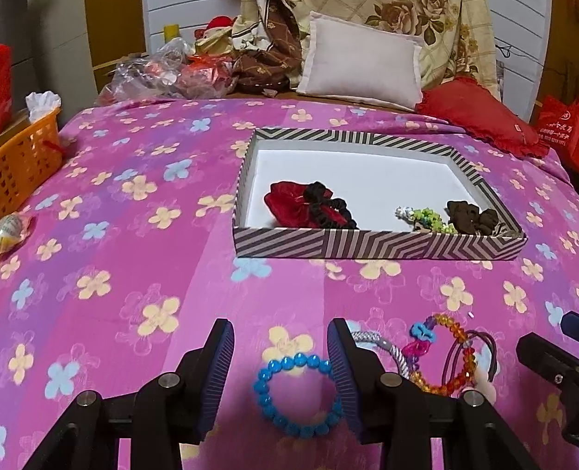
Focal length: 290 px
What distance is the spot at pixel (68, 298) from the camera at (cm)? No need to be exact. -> 21 centimetres.
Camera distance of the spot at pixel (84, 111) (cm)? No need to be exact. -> 61 centimetres.
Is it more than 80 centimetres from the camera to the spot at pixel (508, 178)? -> No.
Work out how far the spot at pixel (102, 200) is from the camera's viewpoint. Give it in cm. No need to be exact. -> 31 centimetres.
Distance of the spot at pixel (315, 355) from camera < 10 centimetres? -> No.
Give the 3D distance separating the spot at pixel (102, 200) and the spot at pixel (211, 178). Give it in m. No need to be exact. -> 0.15 metres.
